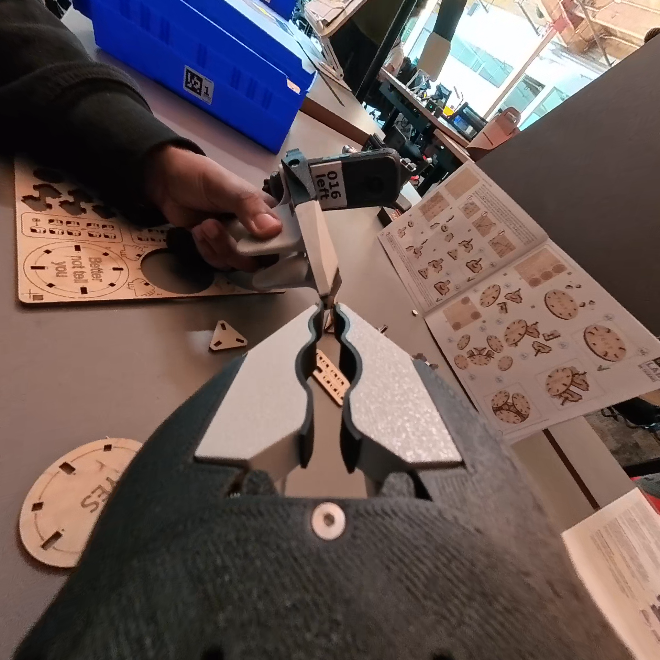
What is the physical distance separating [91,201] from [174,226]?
0.060 m

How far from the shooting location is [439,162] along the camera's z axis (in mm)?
2224

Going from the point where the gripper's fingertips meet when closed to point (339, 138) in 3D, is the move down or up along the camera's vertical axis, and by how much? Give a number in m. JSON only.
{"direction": "up", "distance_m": 0.490}

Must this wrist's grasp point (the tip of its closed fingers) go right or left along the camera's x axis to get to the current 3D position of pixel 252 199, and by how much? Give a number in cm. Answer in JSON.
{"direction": "left", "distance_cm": 5.0}

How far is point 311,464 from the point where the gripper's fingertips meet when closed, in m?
0.119

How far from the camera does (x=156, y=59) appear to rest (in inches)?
14.93

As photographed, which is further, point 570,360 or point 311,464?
point 570,360

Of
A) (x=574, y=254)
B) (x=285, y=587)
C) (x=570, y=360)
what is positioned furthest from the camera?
(x=574, y=254)

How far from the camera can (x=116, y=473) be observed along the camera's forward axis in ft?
0.462

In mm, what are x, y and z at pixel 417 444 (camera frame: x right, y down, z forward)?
(21, 28, 68)

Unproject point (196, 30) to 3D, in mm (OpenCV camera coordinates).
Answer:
(-170, -382, 353)

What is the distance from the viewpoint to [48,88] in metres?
0.191

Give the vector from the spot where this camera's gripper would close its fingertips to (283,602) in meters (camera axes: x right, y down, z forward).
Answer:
(-0.007, 0.055, -0.112)

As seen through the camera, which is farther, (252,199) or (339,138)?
(339,138)

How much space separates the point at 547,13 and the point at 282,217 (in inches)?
283.91

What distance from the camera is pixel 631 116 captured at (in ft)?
1.089

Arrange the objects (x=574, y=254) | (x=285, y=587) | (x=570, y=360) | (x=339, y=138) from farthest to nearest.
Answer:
1. (x=339, y=138)
2. (x=574, y=254)
3. (x=570, y=360)
4. (x=285, y=587)

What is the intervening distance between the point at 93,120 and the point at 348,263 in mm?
274

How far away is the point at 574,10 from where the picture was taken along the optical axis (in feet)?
13.969

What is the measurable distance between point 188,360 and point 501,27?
7037mm

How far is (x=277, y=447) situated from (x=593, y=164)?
49.1 cm

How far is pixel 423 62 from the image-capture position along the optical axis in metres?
2.197

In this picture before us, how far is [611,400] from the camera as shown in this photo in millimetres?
263

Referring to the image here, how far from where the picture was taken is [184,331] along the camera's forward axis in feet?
0.676

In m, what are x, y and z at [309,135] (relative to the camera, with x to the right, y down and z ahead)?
(-0.045, -0.431, 0.615)

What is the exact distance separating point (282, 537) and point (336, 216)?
1.508ft

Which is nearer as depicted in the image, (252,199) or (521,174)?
(252,199)
